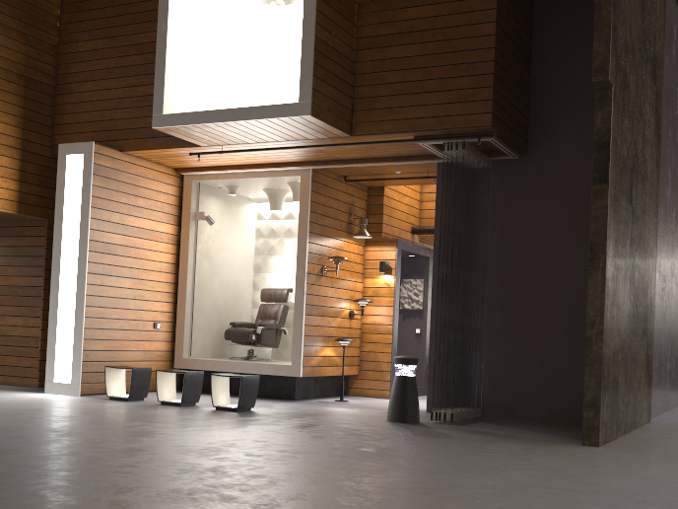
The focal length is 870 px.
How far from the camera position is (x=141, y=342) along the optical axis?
452 inches

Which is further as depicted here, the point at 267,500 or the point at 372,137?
the point at 372,137

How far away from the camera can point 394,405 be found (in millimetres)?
9024

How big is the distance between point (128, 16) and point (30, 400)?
16.4 ft

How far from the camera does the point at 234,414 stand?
902 centimetres

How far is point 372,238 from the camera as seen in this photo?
12.3 m

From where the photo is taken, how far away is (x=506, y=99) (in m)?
9.45

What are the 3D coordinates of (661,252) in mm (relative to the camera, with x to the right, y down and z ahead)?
(4281, -31, 11536)

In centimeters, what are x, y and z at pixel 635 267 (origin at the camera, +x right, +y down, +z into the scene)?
(313, 14, 918)

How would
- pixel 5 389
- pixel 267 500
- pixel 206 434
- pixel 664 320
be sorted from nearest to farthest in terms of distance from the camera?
pixel 267 500 → pixel 206 434 → pixel 5 389 → pixel 664 320

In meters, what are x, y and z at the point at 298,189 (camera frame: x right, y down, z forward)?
(-0.55, -0.87, 11.92)

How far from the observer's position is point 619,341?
839 cm

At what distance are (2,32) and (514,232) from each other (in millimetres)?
6733

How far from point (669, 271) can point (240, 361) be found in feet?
20.3

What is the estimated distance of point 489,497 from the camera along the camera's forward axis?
483cm

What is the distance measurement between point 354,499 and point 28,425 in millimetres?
3787

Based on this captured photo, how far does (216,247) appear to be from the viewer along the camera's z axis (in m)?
12.7

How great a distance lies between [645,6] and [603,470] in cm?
556

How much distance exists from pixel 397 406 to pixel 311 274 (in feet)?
9.44

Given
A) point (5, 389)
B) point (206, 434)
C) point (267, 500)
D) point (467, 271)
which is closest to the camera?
point (267, 500)

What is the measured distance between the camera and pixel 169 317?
12013 mm

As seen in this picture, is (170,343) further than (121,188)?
Yes
